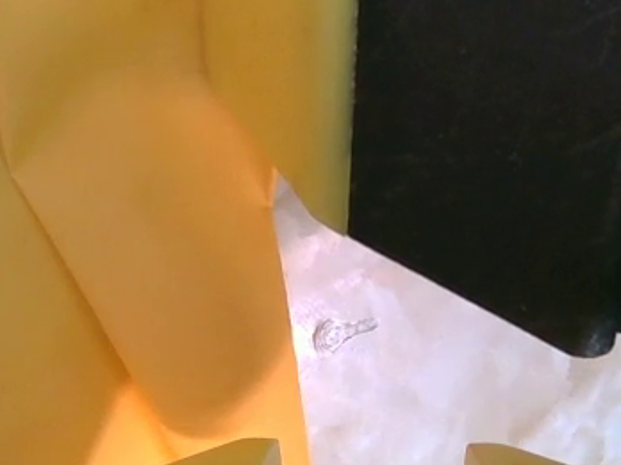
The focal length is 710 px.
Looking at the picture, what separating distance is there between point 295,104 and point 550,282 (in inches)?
1.33

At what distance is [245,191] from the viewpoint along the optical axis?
117mm

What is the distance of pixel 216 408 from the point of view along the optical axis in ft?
0.396

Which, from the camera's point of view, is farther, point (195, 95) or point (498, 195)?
point (195, 95)

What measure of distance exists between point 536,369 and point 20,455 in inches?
4.41

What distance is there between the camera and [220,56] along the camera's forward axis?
10.2 cm

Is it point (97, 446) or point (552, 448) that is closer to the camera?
point (97, 446)

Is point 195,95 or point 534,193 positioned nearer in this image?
point 534,193

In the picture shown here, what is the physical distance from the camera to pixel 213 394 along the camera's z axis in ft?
0.395

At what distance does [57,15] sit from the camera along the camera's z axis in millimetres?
97

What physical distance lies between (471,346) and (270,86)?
0.089 meters

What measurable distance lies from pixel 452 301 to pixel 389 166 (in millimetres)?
80

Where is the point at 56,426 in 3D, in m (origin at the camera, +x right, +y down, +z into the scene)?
(-0.038, 0.029, 0.110)

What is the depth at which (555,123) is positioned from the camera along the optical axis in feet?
0.204

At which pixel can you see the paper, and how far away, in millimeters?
(41,143), 99 millimeters

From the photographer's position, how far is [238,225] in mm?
118

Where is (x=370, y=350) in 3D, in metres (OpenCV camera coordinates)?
(0.012, 0.023, 0.138)

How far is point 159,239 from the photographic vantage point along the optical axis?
0.363 ft
